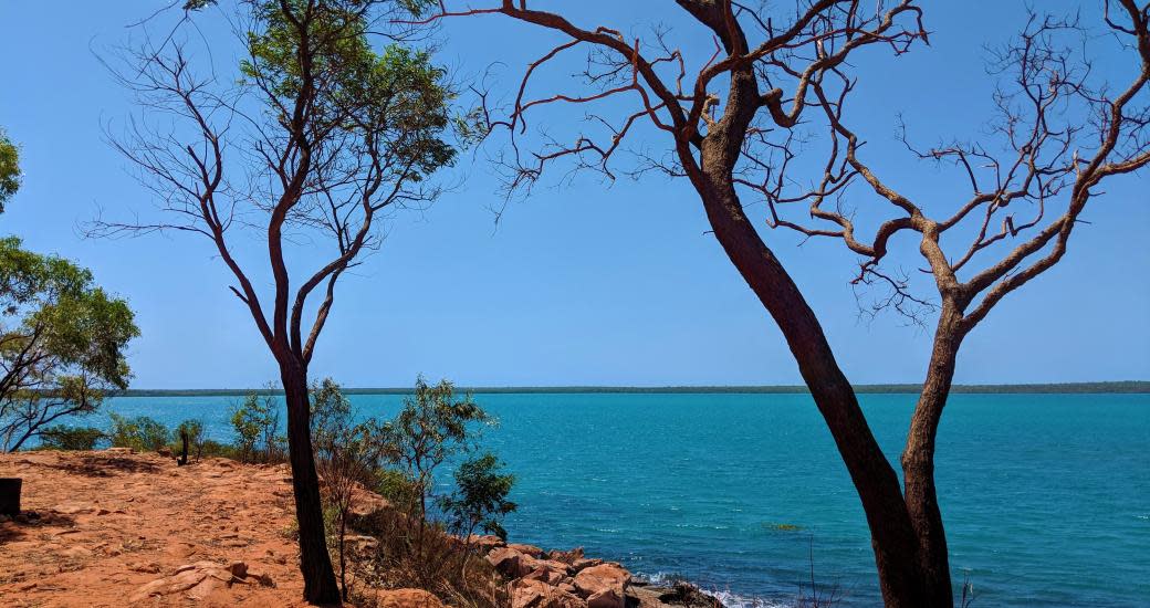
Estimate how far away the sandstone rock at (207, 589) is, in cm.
766.2
